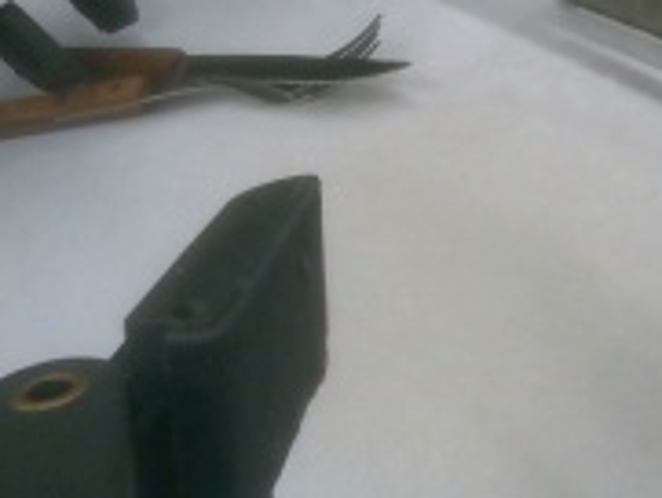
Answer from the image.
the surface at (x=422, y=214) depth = 0.25 m.
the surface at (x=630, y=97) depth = 0.24 m.
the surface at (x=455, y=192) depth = 0.25 m.
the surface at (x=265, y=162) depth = 0.29 m.
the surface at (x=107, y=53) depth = 0.35 m.
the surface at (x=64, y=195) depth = 0.32 m.
